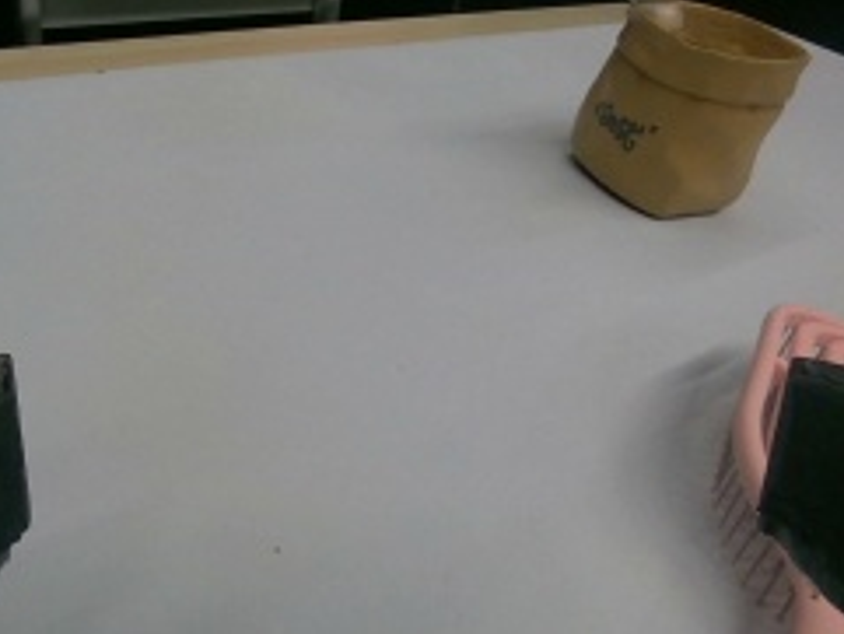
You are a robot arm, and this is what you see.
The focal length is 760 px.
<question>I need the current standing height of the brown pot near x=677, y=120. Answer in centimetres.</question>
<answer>7.7</answer>
